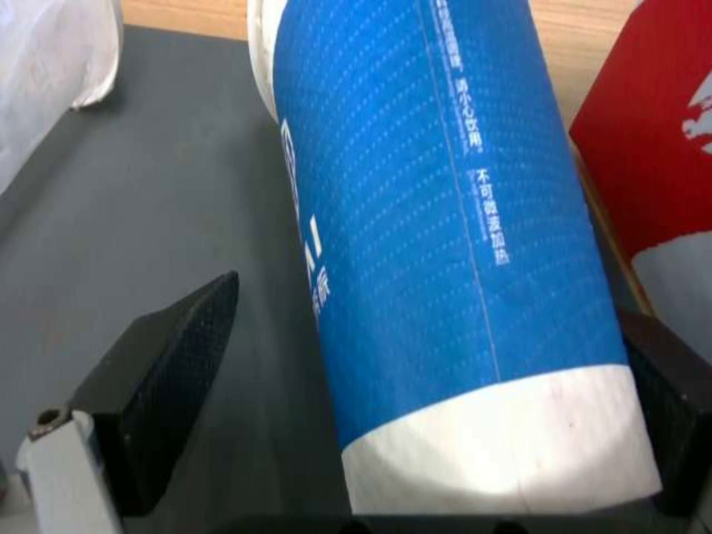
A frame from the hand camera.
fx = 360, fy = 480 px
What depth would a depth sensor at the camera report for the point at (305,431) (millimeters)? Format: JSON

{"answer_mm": 105}

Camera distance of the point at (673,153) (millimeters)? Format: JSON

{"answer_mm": 121}

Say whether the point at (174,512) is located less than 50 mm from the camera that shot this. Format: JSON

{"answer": false}

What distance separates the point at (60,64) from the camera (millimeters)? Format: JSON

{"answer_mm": 119}

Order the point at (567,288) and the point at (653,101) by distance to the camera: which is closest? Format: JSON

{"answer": "point at (567,288)"}

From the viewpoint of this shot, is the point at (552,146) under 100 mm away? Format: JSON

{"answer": true}

